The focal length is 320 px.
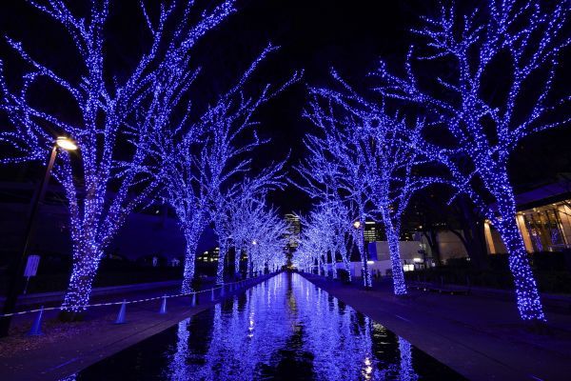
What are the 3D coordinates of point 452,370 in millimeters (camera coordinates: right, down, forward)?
(3061, 3287, 5805)

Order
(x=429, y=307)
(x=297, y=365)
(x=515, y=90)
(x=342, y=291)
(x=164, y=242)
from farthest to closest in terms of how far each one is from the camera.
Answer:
(x=164, y=242) → (x=342, y=291) → (x=429, y=307) → (x=515, y=90) → (x=297, y=365)

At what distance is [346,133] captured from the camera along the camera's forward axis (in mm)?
22359

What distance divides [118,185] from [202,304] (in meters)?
29.3

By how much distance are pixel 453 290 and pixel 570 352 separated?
45.9ft

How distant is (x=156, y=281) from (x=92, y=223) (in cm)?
2260

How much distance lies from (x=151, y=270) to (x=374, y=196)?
85.6 feet

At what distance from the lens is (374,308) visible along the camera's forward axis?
1486 centimetres

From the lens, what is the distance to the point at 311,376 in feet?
18.3

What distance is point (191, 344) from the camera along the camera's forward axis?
8.23 metres

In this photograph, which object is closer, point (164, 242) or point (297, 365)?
point (297, 365)

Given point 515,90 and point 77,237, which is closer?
point 515,90

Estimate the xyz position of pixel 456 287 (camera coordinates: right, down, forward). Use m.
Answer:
(10.90, 6.16, 20.20)

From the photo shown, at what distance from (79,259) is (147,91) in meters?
6.93

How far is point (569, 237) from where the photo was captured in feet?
92.5

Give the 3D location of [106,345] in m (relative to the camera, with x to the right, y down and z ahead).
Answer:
(-4.45, 3.83, 7.85)

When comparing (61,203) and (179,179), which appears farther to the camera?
(61,203)

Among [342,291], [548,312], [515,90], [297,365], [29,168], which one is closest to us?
[297,365]

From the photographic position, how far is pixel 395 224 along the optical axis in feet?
70.0

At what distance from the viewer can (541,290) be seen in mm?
13820

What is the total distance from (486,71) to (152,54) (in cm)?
1502

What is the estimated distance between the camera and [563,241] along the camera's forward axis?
29156 millimetres

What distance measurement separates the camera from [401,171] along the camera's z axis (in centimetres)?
3291
